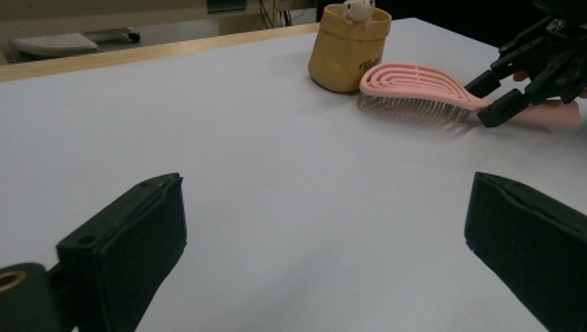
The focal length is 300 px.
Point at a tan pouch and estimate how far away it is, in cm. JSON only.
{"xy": [348, 51], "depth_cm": 31.1}
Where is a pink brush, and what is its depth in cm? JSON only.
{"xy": [409, 90], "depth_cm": 29.2}
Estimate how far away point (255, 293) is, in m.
0.159
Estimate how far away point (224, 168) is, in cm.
23.1
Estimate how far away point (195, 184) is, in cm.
21.4
